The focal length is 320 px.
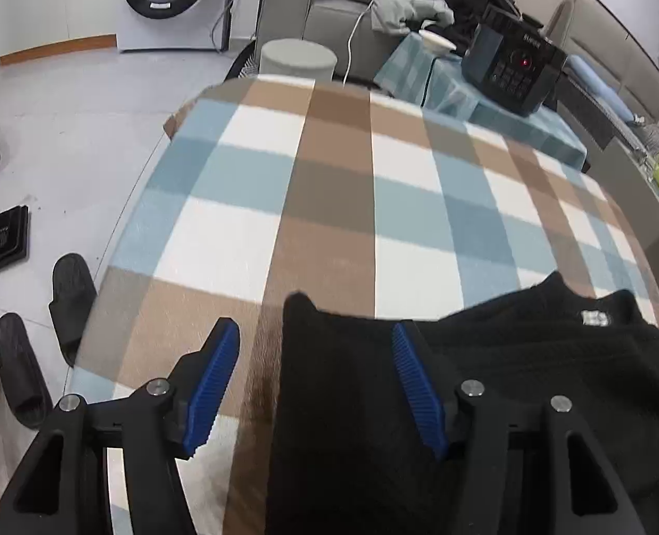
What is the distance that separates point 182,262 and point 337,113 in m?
0.211

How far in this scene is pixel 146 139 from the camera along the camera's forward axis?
33.92 inches

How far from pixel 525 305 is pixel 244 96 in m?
0.310

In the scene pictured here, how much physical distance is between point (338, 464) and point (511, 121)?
88.5 centimetres

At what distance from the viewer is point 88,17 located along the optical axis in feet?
3.226

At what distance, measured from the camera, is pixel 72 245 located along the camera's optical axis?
2.014 feet

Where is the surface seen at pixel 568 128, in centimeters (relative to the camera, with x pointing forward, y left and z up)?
(85.0, -90.1, 48.9)

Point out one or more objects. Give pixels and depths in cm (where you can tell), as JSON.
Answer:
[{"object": "checked tablecloth", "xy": [350, 186], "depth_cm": 23.5}, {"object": "white label", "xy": [593, 317]}, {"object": "black knit sweater", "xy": [506, 383], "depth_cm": 16.4}, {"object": "black cooker", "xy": [511, 59], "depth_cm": 57.0}]

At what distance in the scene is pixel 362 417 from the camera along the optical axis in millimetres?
143

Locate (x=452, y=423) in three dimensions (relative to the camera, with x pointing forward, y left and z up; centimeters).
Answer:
(6.9, -3.1, -4.0)

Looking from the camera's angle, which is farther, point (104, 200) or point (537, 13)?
point (537, 13)

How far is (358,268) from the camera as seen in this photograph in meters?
0.197

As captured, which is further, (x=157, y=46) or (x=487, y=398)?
(x=157, y=46)

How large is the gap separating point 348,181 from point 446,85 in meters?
0.738

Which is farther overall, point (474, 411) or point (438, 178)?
point (438, 178)

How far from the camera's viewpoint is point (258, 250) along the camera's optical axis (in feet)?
0.613

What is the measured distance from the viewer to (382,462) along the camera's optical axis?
130mm

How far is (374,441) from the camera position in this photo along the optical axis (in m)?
0.136
